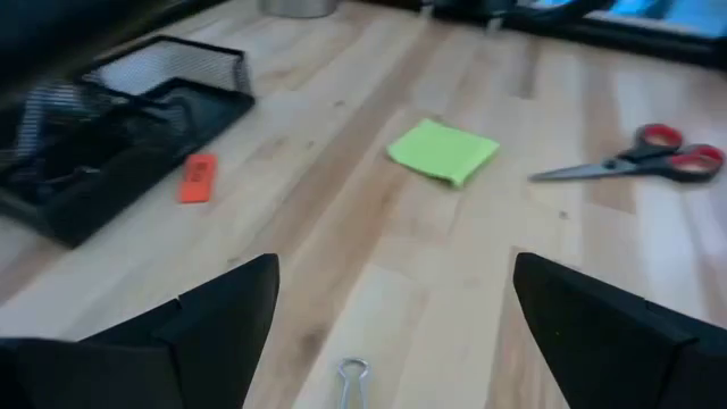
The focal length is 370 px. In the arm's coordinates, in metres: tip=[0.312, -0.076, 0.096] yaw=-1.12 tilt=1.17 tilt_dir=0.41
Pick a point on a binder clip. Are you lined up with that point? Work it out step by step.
Binder clip: pixel (352, 373)
Where the gripper would land, going straight down: (366, 401)
Error right in the image ≈ -0.007 m
Error up in the image ≈ 0.013 m
Image right, in the arm's axes = (cos(yaw), sin(yaw)) = (cos(-1.12), sin(-1.12)) = (0.436, -0.900)
Image up, in the arm's axes = (-sin(yaw), cos(yaw)) = (0.900, 0.436)
Move = error right × image right + error up × image up = -0.007 × (0.436, -0.900) + 0.013 × (0.900, 0.436) = (0.009, 0.012) m
New position = tip + move = (0.312, -0.076) + (0.009, 0.012) = (0.321, -0.064) m
Distance to move = √(0.009² + 0.012²) = 0.015 m
Lined up (within 0.02 m)? 0.015 < 0.02, so yes
